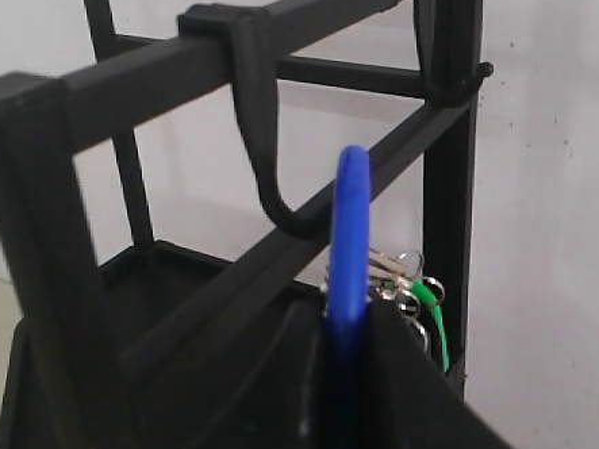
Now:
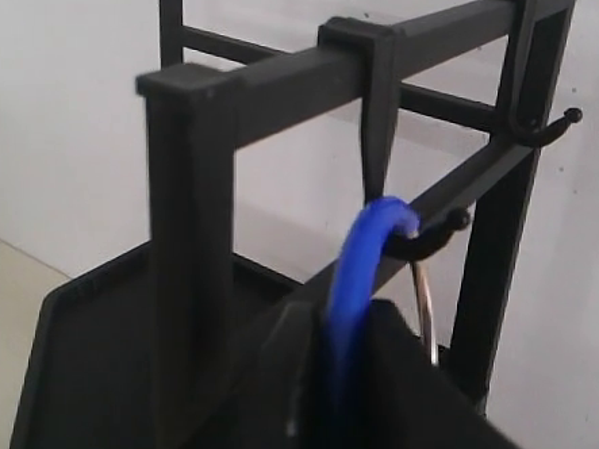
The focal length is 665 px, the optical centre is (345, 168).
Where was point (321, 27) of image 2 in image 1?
[180, 17]
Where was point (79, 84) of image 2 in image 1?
hidden
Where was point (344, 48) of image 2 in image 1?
[202, 35]
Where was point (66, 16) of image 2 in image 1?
[9, 41]
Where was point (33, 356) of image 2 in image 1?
[9, 385]
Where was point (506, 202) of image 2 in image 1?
[450, 165]
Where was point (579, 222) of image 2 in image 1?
[536, 175]
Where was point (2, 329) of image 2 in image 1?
out of view
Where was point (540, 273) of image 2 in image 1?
[507, 231]
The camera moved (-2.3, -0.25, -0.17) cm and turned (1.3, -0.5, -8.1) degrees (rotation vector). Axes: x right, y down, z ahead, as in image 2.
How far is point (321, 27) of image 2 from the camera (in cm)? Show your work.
Same point in image 1: (180, 17)
Lens distortion: small
With the camera's turn undone = (180, 17) rotated by (-1.3, 0.5, 8.1) degrees = (209, 12)
Parallax in x = 209 - 321 = -112 px
Pixels from centre = 209 - 345 = -136 px
Depth = (focal length * move right - pixels from centre * move ahead) / parallax = (665 * (-2.3) - (-136) * (-0.17)) / (-112) = (-1529.5 - 23.12) / (-112) = -1552.62 / (-112) = 13.9 cm
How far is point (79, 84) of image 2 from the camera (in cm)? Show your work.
Same point in image 1: hidden, so can't triangulate
Depth by eye: about 58.9 cm
